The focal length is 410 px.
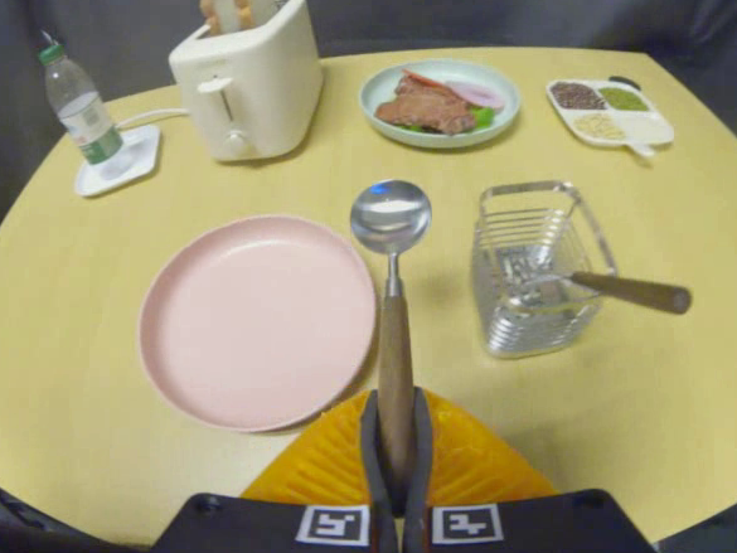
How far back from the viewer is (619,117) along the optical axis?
0.431 meters

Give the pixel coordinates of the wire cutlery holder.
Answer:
[533,268]

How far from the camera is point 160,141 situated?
53.9 centimetres

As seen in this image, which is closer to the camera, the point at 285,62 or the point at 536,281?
the point at 536,281

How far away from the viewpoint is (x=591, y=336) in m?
0.296

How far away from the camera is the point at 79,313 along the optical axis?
1.213 ft

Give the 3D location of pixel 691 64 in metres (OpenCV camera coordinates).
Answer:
(0.695, -0.506, 0.568)

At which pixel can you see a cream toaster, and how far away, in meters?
(247, 81), 0.367 meters

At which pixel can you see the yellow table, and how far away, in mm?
[721, 369], 248 mm

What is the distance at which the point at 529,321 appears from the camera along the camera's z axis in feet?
0.809

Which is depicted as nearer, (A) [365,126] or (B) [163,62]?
(A) [365,126]

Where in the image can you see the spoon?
(393, 268)

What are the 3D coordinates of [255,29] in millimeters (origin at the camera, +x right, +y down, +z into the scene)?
(-129, -295, 353)

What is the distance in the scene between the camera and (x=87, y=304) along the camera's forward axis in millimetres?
376

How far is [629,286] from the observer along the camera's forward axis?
7.10 inches

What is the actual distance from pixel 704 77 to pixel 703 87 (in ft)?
0.100

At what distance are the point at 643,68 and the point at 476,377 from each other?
717 millimetres

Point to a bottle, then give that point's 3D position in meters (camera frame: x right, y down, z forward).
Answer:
(81, 108), at (-0.378, -0.229, 0.392)

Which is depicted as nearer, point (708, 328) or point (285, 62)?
point (708, 328)

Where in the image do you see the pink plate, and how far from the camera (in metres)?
(258, 320), 0.342 metres

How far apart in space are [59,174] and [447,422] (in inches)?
28.88

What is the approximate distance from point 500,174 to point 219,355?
0.348m

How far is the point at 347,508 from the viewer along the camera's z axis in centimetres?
7.3
